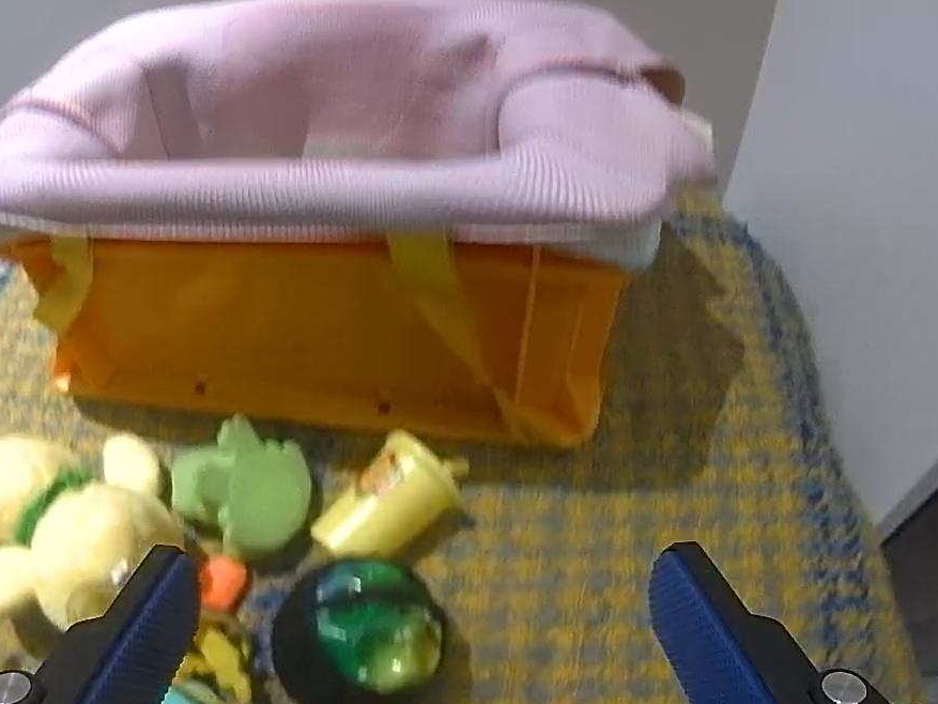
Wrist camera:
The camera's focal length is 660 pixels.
Horizontally in the image, is the pale yellow plush at (95,530) on the left or the right of the green plush at (244,487)? Answer: Left
Is the green plush at (244,487) less broad than 8 cm? Answer: Yes
